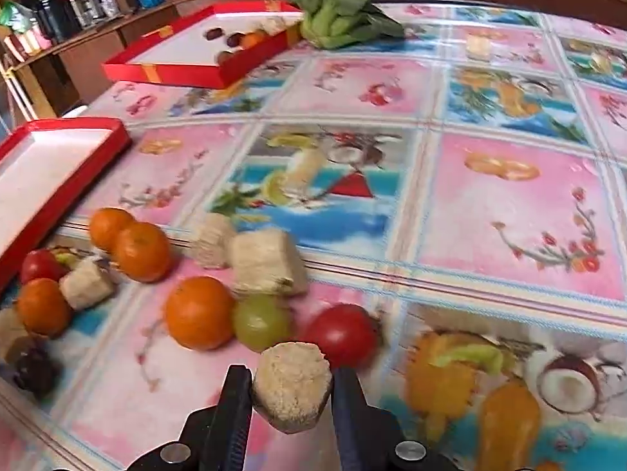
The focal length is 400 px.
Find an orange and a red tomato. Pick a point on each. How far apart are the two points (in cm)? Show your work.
Orange: pixel (197, 310), depth ≈ 17.7 cm
Red tomato: pixel (344, 330), depth ≈ 15.7 cm
Difference in the image plane ≈ 6.4 cm
Depth difference = 17.7 - 15.7 = 2.0 cm
Distance = √(difference in the image plane² + depth difference²) = √(6.4² + 2.0²) = 6.7 cm
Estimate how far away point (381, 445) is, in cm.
8.1
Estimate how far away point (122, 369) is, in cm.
19.8
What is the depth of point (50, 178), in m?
0.35
